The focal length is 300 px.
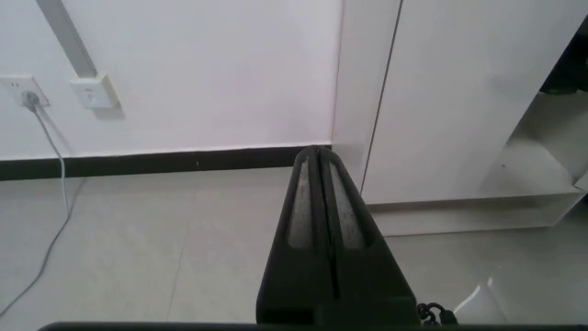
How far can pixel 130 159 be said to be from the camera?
88.0 cm

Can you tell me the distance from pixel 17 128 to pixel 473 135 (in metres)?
1.10

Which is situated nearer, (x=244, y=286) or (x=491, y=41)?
(x=491, y=41)

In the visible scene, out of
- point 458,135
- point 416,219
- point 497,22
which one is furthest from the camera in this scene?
point 416,219

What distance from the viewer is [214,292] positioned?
0.69m

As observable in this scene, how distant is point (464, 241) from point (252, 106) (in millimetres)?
669

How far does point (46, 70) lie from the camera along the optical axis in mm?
705

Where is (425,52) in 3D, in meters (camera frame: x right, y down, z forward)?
(0.197, -0.171, 0.435)

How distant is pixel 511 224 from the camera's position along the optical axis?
809mm

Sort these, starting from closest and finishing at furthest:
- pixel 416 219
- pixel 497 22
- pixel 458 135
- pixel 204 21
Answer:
pixel 497 22, pixel 458 135, pixel 204 21, pixel 416 219

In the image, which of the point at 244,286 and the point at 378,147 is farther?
the point at 244,286

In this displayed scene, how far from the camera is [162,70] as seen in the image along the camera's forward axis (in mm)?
726

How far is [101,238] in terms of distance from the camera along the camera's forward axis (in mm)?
778

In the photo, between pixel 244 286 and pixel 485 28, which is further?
pixel 244 286

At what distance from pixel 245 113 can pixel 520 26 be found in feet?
1.99

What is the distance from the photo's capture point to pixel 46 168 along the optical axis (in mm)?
881

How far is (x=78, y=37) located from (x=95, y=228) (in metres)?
0.48

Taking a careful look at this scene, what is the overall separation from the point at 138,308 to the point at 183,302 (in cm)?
9.9

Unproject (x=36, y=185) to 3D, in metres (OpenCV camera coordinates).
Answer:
(-0.770, 0.049, 0.896)

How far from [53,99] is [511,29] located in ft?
3.21

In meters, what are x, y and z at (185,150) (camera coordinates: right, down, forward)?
(-0.314, -0.056, 0.882)

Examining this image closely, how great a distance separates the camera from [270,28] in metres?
0.68

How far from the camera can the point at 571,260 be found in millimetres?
745
